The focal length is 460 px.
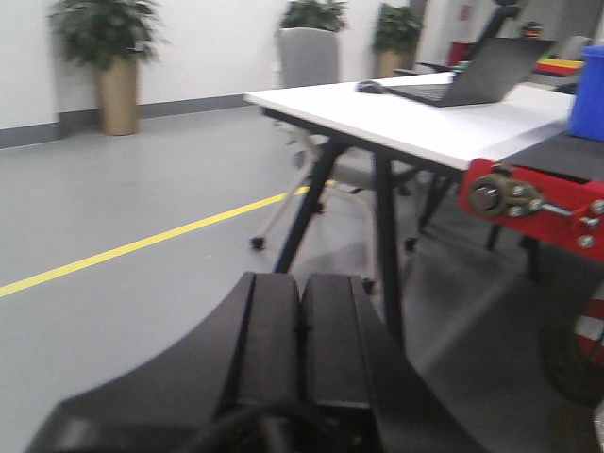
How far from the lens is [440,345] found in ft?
4.96

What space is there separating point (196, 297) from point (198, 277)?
0.12m

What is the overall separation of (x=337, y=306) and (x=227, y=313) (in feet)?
0.08

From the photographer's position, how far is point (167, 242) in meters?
1.94

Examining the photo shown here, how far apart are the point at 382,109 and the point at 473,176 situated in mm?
388

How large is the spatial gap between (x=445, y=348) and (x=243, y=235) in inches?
37.72

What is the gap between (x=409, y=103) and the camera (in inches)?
46.99

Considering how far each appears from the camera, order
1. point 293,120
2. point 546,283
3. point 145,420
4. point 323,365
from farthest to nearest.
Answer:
point 546,283, point 293,120, point 323,365, point 145,420

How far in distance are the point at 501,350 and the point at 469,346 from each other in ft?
0.34

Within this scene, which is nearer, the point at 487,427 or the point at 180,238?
the point at 487,427

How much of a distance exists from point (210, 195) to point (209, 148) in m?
0.76

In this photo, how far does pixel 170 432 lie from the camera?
0.06m

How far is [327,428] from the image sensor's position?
75 millimetres

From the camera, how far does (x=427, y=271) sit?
1937mm

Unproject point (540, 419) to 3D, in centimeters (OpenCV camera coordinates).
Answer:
(66.7, 57.4, 126.0)

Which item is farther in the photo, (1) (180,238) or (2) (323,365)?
(1) (180,238)

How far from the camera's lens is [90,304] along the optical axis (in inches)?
60.33

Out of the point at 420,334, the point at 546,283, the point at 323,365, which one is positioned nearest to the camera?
the point at 323,365

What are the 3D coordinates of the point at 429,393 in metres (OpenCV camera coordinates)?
(0.024, 0.033, 0.082)

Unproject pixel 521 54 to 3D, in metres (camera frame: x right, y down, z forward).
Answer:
(0.561, -0.370, 1.147)

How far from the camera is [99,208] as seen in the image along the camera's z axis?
2.15m

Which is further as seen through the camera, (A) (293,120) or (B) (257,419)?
(A) (293,120)

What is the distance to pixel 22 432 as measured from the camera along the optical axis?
110.0 cm
